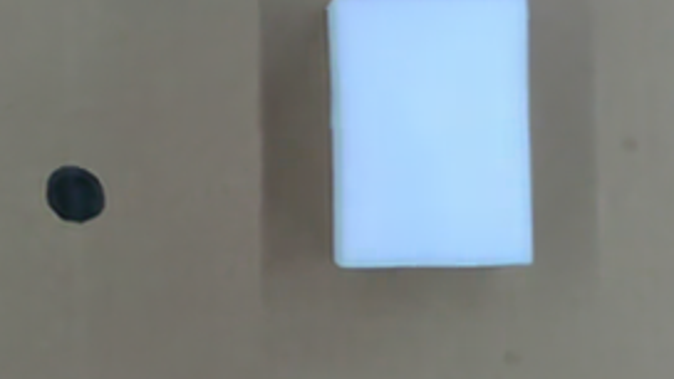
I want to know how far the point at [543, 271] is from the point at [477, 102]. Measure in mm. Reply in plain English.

distance from the point at [543, 271] to the point at [477, 102] is roughly 78 mm

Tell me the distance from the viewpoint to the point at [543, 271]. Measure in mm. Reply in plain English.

The depth of the point at [543, 271] is 444 mm.

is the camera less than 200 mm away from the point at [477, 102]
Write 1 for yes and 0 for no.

0

